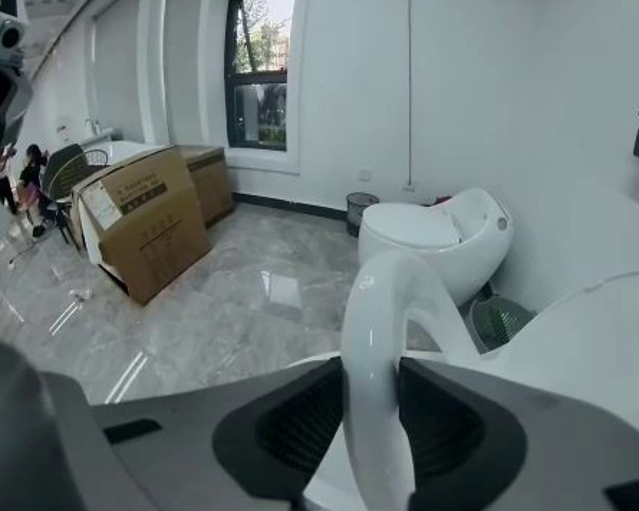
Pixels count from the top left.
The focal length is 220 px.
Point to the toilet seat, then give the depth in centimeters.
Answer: (x=372, y=329), 11.6 cm
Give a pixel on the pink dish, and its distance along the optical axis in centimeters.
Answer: I can't spot any pink dish.
